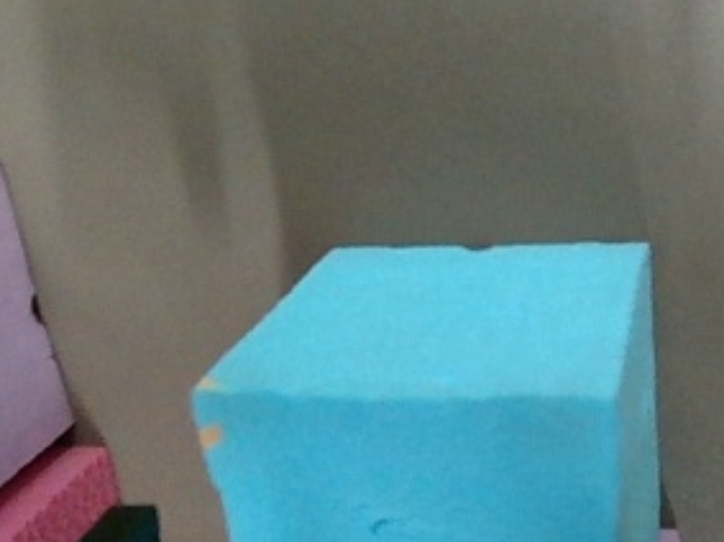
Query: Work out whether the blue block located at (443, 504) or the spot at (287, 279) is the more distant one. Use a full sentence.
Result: Out of the blue block located at (443, 504) and the spot at (287, 279), the one further from the camera is the spot at (287, 279).
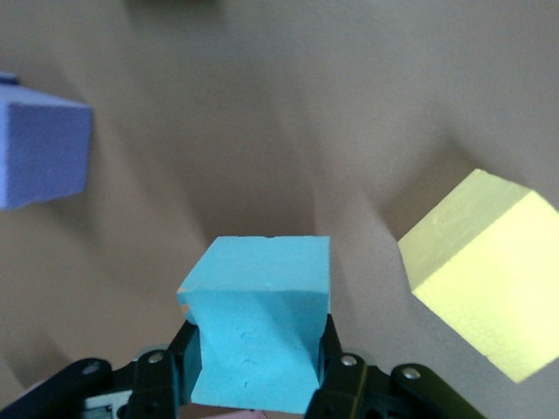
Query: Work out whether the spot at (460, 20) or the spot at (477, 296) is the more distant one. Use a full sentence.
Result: Out of the spot at (460, 20) and the spot at (477, 296), the one further from the camera is the spot at (460, 20).
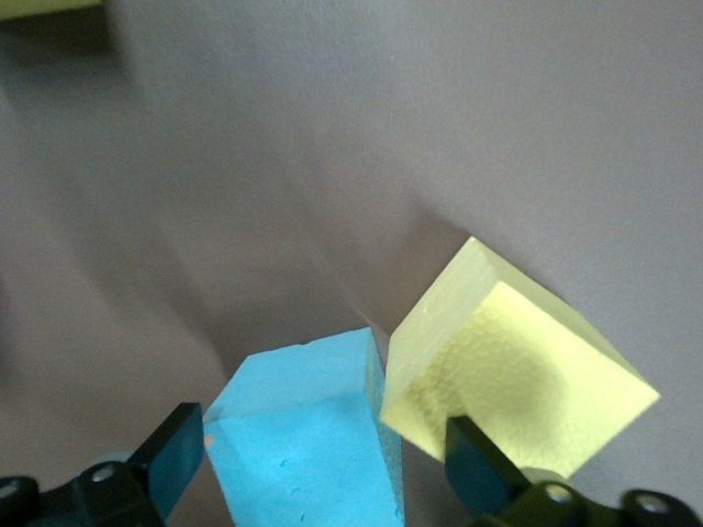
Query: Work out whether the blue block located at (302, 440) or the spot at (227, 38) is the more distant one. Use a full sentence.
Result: Out of the blue block located at (302, 440) and the spot at (227, 38), the one further from the camera is the spot at (227, 38).
